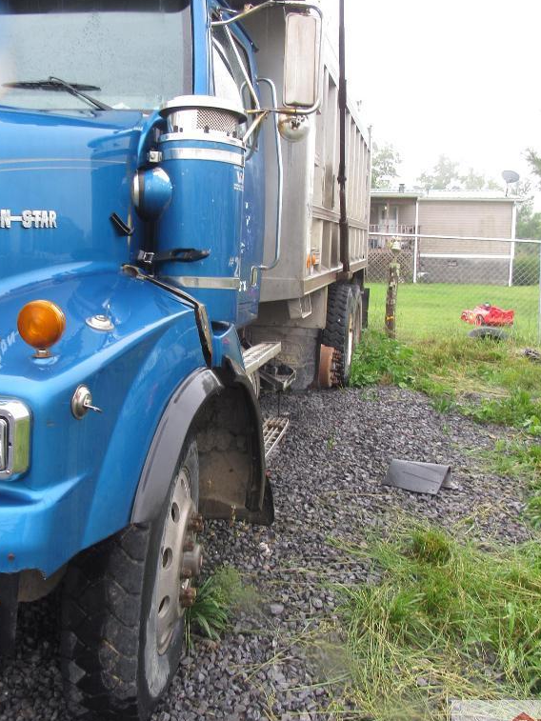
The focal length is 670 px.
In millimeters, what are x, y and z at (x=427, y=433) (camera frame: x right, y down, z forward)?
(1261, 588, 5531)

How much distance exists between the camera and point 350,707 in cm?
235

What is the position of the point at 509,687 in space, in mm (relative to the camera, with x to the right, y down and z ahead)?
(842, 1154, 2479)

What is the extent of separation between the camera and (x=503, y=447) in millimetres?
5208

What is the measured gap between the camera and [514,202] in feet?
102

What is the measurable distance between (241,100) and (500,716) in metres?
2.93

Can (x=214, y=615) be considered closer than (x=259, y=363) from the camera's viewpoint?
Yes

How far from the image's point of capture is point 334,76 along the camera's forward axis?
18.4 ft

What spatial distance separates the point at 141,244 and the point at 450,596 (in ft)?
6.41

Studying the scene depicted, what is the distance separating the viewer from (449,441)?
5373 millimetres

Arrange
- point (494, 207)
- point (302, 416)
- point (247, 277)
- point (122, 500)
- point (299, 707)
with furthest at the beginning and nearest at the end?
point (494, 207) > point (302, 416) > point (247, 277) > point (299, 707) > point (122, 500)

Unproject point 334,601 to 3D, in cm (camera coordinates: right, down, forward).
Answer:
(27, 103, 295)

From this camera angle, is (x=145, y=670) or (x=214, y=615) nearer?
(x=145, y=670)

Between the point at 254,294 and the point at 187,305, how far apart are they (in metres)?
1.62

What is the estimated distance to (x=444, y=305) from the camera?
16.5m

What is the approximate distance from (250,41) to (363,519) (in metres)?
2.83

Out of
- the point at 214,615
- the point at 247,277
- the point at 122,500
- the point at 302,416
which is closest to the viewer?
the point at 122,500

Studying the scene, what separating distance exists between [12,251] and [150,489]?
0.81m

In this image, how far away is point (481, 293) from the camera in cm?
1810

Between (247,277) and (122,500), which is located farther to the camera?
(247,277)

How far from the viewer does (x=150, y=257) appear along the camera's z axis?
254 centimetres

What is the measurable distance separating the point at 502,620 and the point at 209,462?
135 cm

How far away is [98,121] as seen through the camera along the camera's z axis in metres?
2.50
